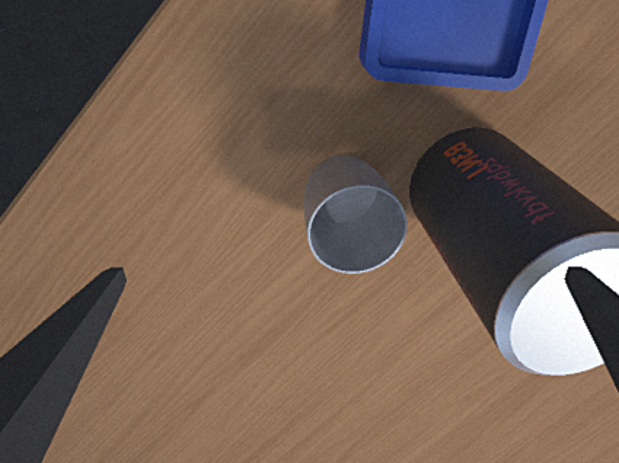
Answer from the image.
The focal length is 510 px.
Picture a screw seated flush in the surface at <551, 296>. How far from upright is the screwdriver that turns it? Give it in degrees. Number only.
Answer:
0
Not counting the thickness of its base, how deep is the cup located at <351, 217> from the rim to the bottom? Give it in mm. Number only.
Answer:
45
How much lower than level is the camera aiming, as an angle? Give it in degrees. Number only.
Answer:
60
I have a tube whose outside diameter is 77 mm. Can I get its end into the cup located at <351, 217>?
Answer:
Nope.
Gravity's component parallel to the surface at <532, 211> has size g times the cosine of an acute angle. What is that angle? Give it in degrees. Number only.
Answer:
0
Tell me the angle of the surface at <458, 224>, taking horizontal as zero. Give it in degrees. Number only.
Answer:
90
